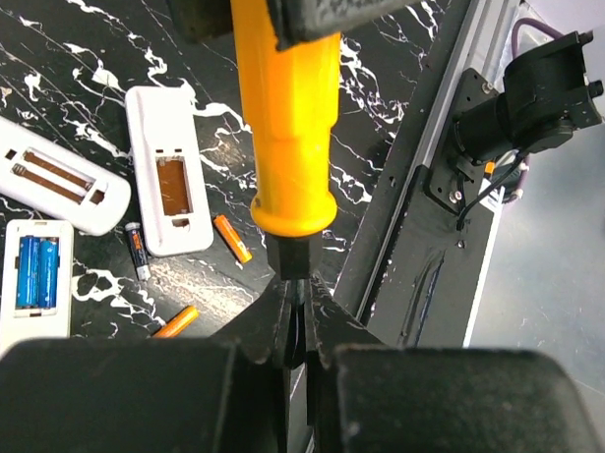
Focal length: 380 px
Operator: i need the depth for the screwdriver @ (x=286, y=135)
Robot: I'd estimate 7.0 cm.
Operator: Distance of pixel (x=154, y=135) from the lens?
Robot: Approximately 28.6 cm.
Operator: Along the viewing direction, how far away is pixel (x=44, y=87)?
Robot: Pixel (x=44, y=87) sits about 27.7 cm away.
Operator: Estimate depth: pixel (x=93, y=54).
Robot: 29.7 cm.
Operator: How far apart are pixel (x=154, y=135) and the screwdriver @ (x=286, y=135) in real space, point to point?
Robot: 24.7 cm
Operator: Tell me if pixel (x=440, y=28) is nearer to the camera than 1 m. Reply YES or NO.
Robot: YES
